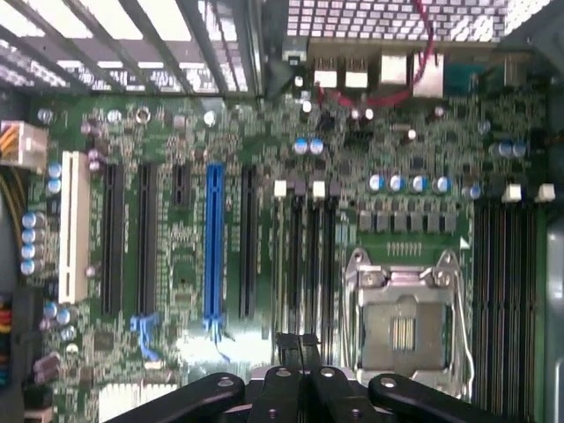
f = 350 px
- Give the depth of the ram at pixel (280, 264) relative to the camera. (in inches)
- 8.3 inches, roughly.
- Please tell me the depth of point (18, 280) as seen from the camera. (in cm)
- It's 20.6 centimetres away.
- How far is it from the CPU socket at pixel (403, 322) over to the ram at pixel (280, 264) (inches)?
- Best guess: 3.3 inches.
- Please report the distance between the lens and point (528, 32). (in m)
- Maybe 0.169 metres.
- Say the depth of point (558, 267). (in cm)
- Close to 21.2 centimetres.
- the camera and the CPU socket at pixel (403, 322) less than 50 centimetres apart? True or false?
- true
